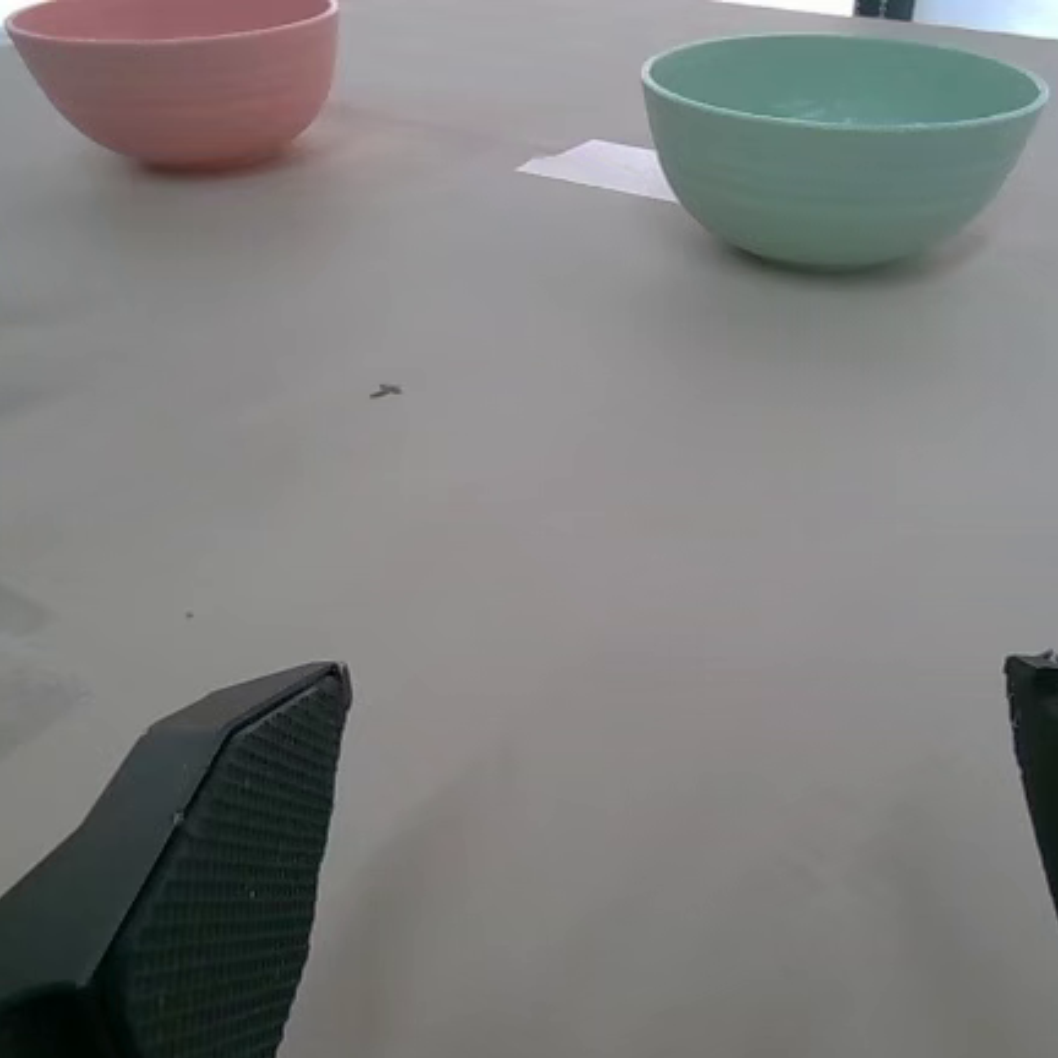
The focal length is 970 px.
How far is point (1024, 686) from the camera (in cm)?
9.9
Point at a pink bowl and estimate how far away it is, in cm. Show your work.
Location: (177, 74)
Opposite edges: (37, 85), (331, 85)
Span in pixels = 331 - 37 = 294 px
Actual span: about 11.0 cm
Distance = focal length * actual span / span in pixels = 970 * 11.0 / 294 = 36.3 cm
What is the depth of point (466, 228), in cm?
35.4
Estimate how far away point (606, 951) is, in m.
0.129
